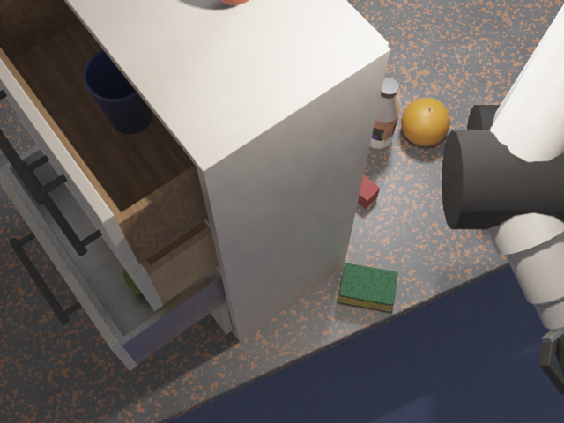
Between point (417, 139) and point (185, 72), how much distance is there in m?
0.676

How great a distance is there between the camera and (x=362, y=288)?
1188 mm

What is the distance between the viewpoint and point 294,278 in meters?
1.109

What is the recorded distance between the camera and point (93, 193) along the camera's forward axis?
2.167 ft

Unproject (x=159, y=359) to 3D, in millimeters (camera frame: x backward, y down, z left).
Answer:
(-1181, 230, 190)

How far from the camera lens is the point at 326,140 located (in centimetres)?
77.6

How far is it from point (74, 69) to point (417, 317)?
4.069 feet

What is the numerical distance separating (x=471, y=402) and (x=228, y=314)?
92.0 centimetres

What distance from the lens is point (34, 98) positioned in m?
0.729

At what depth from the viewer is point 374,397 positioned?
1.799 metres

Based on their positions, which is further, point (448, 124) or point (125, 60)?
point (448, 124)

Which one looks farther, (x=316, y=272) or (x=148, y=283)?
(x=316, y=272)

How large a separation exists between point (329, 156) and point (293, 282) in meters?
0.349

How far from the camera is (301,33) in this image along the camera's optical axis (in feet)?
2.334

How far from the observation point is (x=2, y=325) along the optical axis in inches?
47.37

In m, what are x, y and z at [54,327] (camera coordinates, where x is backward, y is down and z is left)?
(-1.202, 0.184, 0.362)

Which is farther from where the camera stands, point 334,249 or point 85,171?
point 334,249
